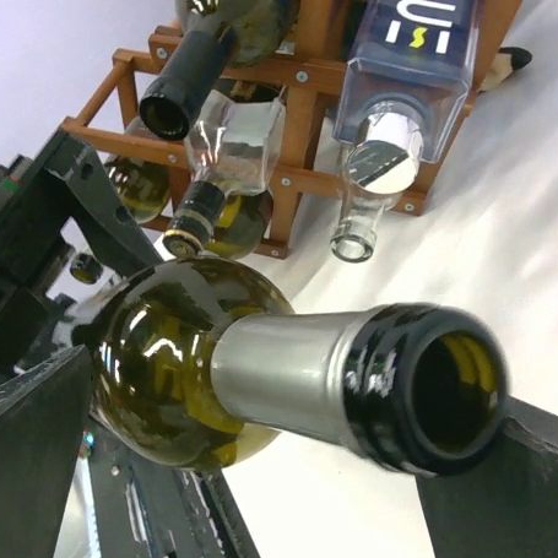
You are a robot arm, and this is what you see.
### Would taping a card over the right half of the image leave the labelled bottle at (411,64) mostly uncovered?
no

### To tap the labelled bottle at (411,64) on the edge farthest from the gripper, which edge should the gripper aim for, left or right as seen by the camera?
right

